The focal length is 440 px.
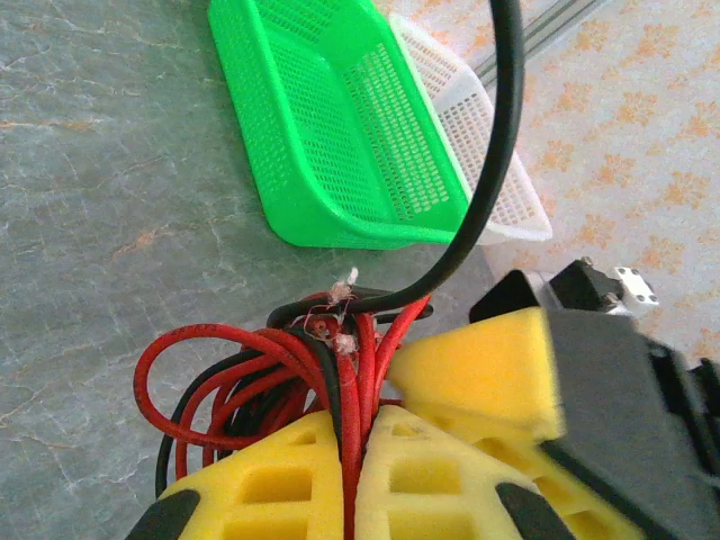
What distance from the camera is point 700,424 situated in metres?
0.11

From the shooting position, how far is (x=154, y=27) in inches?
16.76

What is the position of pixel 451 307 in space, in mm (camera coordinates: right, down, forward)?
(130, 49, 592)

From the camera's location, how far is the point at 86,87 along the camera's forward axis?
346mm

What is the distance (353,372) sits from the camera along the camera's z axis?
8.6 centimetres

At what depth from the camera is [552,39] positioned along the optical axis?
726 mm

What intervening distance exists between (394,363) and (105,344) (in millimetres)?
235

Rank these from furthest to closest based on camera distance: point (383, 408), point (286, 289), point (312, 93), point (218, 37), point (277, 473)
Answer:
point (312, 93) → point (218, 37) → point (286, 289) → point (383, 408) → point (277, 473)

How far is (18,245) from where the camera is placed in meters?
0.27

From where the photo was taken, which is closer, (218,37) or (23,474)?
(23,474)

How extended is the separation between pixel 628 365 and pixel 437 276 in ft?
0.19

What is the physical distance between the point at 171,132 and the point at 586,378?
1.269ft

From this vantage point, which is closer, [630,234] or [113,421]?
[113,421]

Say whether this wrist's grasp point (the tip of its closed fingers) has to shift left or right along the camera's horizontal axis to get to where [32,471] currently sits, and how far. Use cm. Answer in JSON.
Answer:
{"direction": "left", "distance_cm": 16.8}

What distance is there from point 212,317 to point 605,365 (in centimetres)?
28.8

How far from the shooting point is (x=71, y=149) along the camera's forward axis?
1.034 feet

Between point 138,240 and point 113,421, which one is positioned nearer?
point 113,421

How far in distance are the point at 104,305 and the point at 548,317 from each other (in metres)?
0.28

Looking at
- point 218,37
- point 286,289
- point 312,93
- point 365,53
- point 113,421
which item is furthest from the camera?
point 365,53

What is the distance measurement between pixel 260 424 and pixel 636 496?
0.279ft

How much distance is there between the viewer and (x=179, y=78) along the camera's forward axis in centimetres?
42.1

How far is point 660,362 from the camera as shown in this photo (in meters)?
0.13

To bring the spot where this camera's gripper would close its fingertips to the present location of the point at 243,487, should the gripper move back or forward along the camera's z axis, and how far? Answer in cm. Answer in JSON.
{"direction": "back", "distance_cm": 2.9}

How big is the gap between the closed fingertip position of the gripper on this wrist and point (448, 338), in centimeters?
3.3

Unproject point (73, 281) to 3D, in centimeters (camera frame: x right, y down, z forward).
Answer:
(-17.9, 0.7, 27.9)

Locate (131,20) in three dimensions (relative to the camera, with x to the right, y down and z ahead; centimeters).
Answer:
(-20.9, -23.3, 40.9)

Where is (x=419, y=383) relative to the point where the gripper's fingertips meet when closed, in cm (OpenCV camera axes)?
(1.4, -0.8, 1.2)
